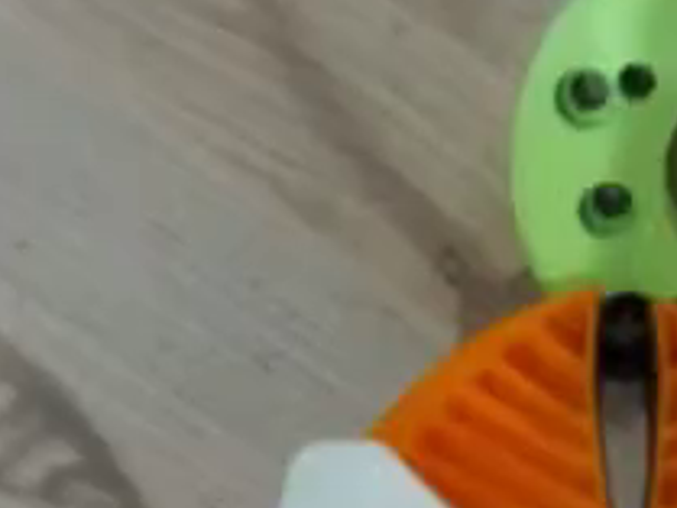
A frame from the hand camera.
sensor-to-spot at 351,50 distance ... 21.7cm
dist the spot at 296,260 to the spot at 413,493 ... 8.2cm
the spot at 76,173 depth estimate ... 23.8cm
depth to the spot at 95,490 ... 25.7cm
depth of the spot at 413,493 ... 15.6cm
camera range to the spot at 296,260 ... 23.1cm
